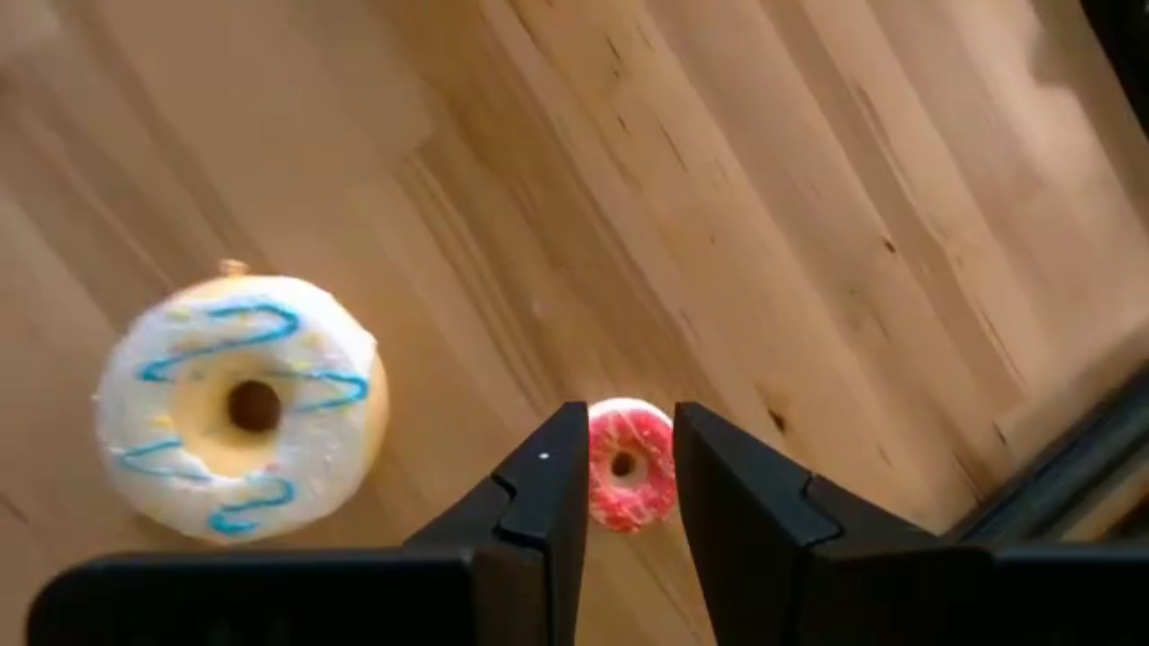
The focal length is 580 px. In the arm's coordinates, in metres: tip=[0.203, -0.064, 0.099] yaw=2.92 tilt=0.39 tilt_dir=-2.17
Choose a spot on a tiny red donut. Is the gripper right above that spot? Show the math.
Tiny red donut: pixel (625, 467)
Where the gripper would land: (568, 374)
Error right in the image ~ 0.020 m
Error up in the image ~ -0.033 m
Image right, in the arm's axes = (cos(yaw), sin(yaw)) = (cos(2.92), sin(2.92)) = (-0.976, 0.220)
Image up, in the arm's axes = (-sin(yaw), cos(yaw)) = (-0.220, -0.976)
Move = error right * image right + error up * image up = 0.020 * (-0.976, 0.220) + (-0.033) * (-0.220, -0.976) = (-0.012, 0.037) m
New position = tip + move = (0.203, -0.064) + (-0.012, 0.037) = (0.191, -0.027) m
Distance to move = sqrt((-0.012)**2 + 0.037**2) = 0.039 m
Lined up (within 0.02 m)? 0.039 >= 0.02, so no
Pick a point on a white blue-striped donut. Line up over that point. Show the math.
White blue-striped donut: pixel (243, 404)
Where the gripper would land: (568, 374)
Error right in the image ~ -0.106 m
Error up in the image ~ -0.006 m
Image right, in the arm's axes = (cos(yaw), sin(yaw)) = (cos(2.92), sin(2.92)) = (-0.976, 0.220)
Image up, in the arm's axes = (-sin(yaw), cos(yaw)) = (-0.220, -0.976)
Move = error right * image right + error up * image up = -0.106 * (-0.976, 0.220) + (-0.006) * (-0.220, -0.976) = (0.105, -0.017) m
New position = tip + move = (0.203, -0.064) + (0.105, -0.017) = (0.308, -0.081) m
Distance to move = sqrt(0.105**2 + (-0.017)**2) = 0.106 m
Already lined up (within 0.02 m)? 0.106 >= 0.02, so no
